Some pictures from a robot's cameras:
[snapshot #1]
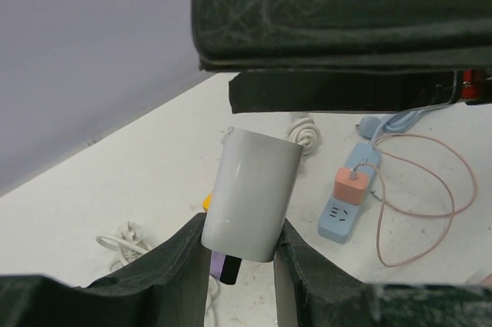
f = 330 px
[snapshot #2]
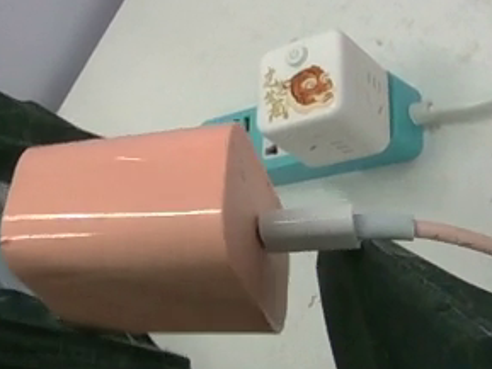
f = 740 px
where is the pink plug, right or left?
left

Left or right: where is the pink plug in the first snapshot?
right

